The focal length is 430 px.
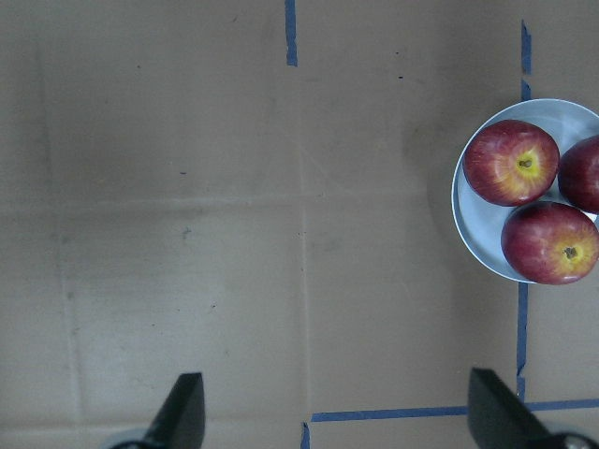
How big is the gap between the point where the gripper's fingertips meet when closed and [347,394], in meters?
0.331

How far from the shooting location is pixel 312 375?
18.14 inches

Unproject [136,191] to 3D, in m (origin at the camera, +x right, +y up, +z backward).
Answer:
(-0.171, 0.031, -0.438)

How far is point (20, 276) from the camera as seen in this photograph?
44.3 cm

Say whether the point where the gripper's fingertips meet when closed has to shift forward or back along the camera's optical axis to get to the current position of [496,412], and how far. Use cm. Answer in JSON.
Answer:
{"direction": "back", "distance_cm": 3.6}

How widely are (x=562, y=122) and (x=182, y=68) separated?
38.3 centimetres

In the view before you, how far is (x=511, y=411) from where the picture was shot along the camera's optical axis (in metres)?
0.116

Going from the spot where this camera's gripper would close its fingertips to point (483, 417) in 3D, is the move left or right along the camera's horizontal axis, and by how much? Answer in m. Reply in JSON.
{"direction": "right", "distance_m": 0.044}

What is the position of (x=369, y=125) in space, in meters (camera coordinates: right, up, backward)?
(0.065, 0.097, -0.436)

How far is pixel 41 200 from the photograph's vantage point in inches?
17.16

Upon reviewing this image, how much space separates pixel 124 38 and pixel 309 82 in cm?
18.5

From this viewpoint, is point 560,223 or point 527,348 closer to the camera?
point 560,223

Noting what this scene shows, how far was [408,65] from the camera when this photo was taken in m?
0.431

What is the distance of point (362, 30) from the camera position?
427mm

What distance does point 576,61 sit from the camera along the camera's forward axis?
434 millimetres

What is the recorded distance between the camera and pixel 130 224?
0.441 metres

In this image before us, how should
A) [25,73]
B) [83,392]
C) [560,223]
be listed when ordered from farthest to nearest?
[83,392], [25,73], [560,223]

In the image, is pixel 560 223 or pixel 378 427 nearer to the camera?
pixel 560 223

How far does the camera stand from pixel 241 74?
1.406 ft

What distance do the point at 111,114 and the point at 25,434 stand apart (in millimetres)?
354

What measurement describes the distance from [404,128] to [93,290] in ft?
1.181

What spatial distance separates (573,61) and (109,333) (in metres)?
0.550

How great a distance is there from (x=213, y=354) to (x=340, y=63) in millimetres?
327

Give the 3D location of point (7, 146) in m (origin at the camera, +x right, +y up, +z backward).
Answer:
(-0.297, 0.075, -0.430)

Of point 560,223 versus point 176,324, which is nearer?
point 560,223

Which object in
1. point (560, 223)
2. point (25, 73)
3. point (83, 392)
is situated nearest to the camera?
point (560, 223)

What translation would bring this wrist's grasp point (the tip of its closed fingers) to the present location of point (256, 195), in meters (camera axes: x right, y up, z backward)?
(-0.060, 0.087, -0.281)
